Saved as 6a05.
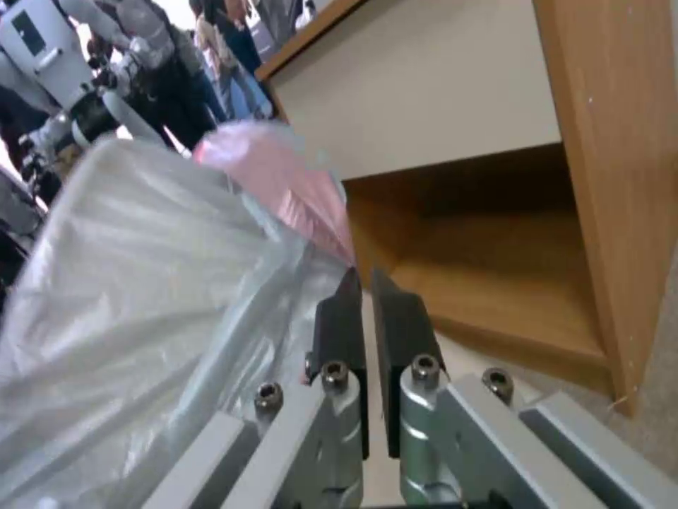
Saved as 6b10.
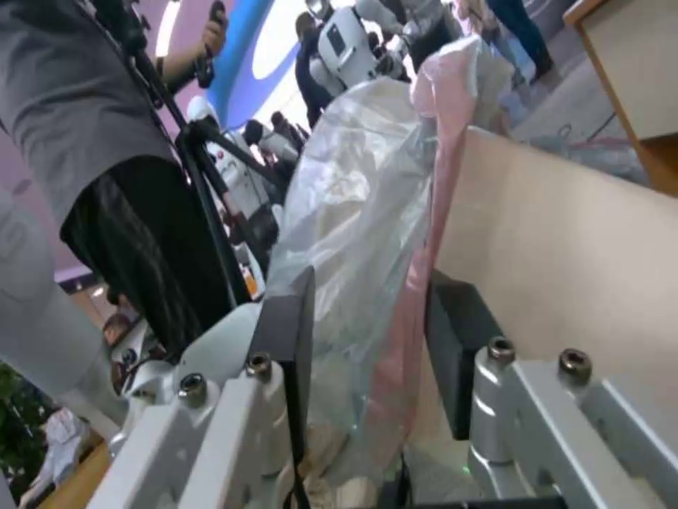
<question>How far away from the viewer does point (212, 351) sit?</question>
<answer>54.2 centimetres.</answer>
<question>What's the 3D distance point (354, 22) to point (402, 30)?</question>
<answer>26.8 centimetres.</answer>
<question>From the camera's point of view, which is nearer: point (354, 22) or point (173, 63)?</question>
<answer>Point (173, 63).</answer>
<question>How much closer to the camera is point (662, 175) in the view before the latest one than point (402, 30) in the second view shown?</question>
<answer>147.0 centimetres.</answer>
